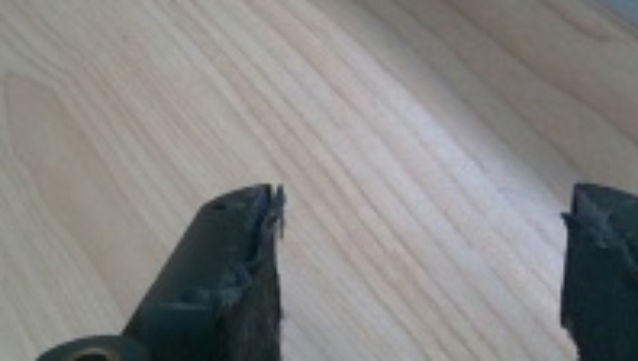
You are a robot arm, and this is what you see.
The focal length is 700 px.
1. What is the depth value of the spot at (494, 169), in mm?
Around 166 mm.
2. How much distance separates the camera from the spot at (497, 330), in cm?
15.3 cm from the camera.
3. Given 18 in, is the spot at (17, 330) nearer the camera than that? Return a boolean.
True
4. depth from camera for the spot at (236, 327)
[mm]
The camera is 75 mm from the spot at (236, 327).
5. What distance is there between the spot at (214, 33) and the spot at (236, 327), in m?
Best guess: 0.156 m.
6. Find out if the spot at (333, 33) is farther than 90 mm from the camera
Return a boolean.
True
